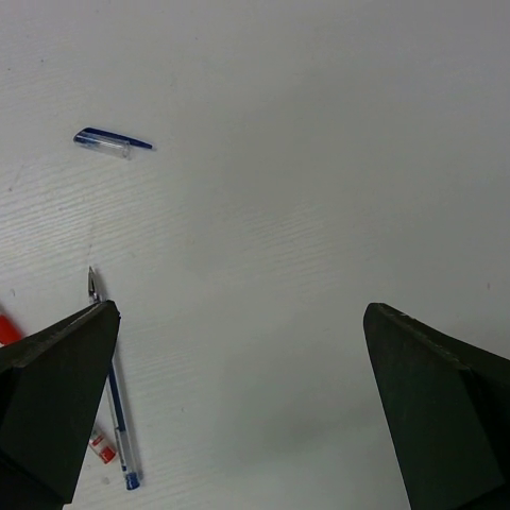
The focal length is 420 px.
the blue pen near (125, 448) lateral offset from jaws (millimeters; count left as positive) = 69
